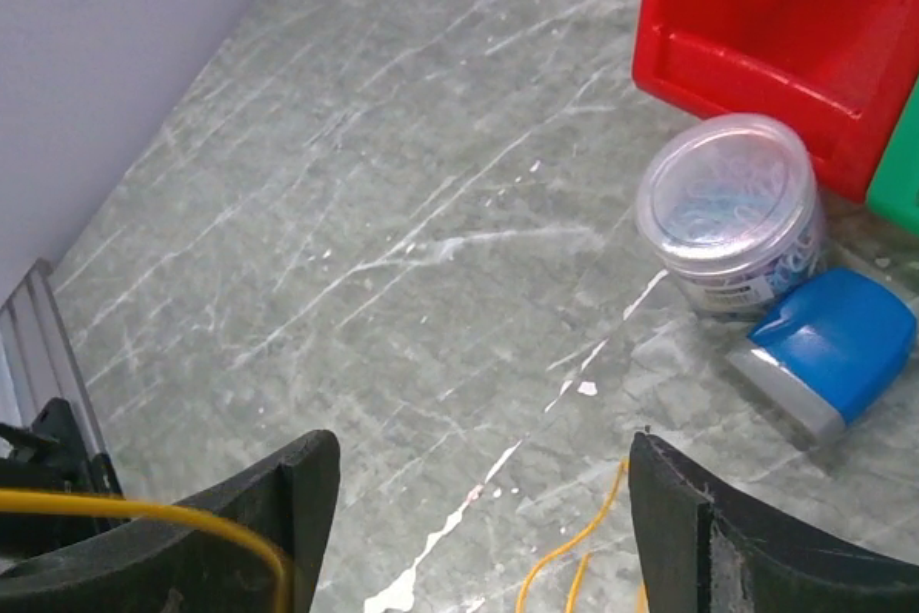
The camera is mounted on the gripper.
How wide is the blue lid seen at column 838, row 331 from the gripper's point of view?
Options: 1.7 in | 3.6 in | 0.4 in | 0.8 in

1.7 in

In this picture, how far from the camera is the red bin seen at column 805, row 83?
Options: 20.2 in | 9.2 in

9.2 in

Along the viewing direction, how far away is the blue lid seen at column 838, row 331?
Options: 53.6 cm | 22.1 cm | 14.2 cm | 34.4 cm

22.1 cm

